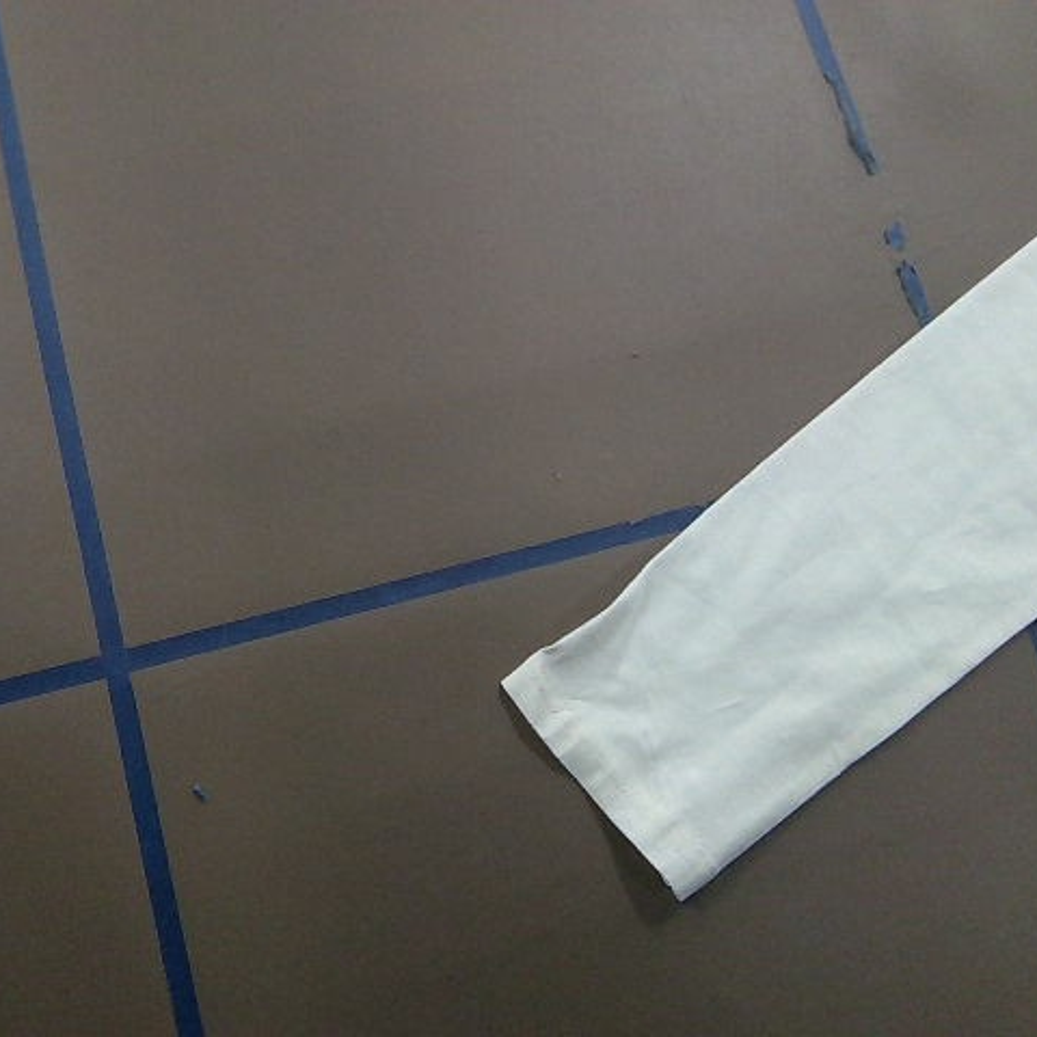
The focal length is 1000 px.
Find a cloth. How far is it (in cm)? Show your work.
Pixel: (958, 491)
Edge pixels: (813, 422), (997, 646)
Size in the image = √((997 - 813)² + (646 - 422)²) = 290 px
True size ≈ 12.9 cm
Distance = focal length × true size / size in the image = 1000 × 12.9 / 290 = 44.5 cm
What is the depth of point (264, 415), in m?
0.45
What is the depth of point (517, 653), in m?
0.43
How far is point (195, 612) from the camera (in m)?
0.43
